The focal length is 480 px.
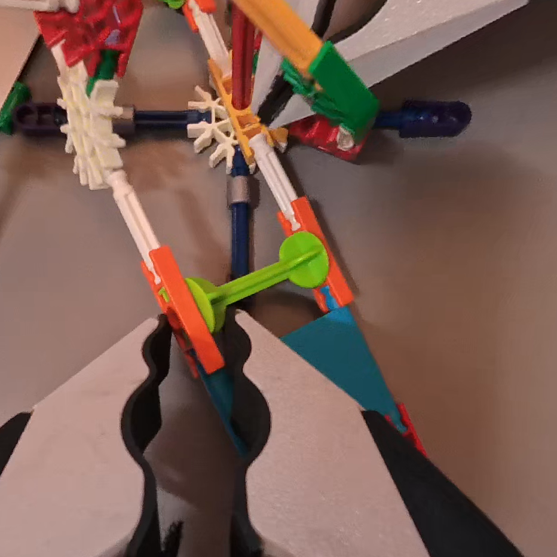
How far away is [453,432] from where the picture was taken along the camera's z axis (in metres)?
0.173

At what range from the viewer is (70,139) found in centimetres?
14.8

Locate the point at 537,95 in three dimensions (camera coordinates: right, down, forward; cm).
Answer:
(9.0, -6.2, 21.2)

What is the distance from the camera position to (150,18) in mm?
195

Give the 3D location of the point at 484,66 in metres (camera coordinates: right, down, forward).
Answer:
(0.072, -0.073, 0.212)

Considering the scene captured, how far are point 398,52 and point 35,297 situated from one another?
13.0 cm

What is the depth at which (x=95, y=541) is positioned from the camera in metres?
0.060

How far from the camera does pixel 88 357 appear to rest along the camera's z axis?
158 mm

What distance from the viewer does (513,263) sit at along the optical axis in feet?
0.634

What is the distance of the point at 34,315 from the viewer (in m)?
0.158

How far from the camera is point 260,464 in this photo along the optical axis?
7.8 centimetres

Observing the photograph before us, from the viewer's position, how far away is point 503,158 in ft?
0.668

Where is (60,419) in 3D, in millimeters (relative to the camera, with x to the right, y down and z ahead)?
(-42, 27, 83)
